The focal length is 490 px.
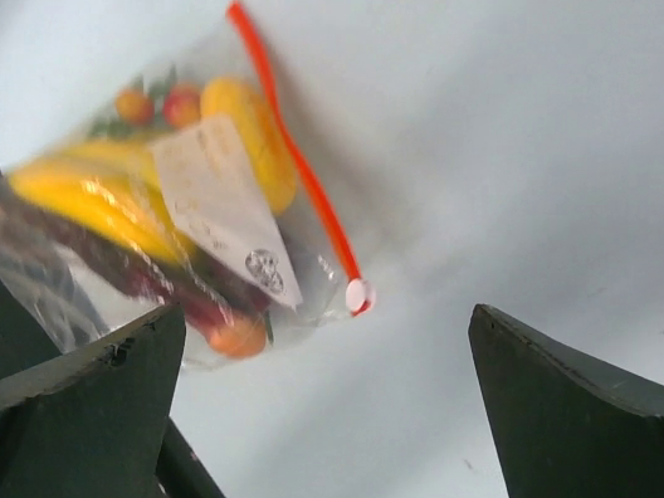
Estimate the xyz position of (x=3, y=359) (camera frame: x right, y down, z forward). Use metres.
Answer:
(-0.313, 0.105, 0.457)

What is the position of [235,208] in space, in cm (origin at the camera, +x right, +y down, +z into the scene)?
(-5.4, -2.3, 27.2)

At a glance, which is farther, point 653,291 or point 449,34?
point 449,34

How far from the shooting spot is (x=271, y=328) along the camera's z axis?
0.311 m

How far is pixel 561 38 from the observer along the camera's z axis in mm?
287

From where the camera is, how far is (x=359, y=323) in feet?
1.078

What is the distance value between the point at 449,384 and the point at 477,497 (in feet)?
0.233

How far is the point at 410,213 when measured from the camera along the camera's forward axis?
1.040ft

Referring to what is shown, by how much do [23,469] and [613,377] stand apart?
0.101 meters

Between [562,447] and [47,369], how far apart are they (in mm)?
100

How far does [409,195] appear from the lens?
318 millimetres

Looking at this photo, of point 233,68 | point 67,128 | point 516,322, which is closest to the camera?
point 516,322

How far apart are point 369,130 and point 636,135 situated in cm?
15.7

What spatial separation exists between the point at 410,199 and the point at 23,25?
16.20 inches

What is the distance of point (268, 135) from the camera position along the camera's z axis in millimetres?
312

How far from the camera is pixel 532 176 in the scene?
29.0 cm

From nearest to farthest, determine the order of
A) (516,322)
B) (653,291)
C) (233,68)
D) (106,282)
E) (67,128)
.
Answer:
1. (516,322)
2. (653,291)
3. (106,282)
4. (233,68)
5. (67,128)

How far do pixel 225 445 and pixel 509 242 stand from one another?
0.837ft

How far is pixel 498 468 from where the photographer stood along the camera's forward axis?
293 millimetres

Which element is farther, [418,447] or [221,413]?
[221,413]

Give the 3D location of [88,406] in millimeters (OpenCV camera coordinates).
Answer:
(-46, 30, 91)

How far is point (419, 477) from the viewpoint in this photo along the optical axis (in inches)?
12.25

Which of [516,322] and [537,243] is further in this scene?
[537,243]
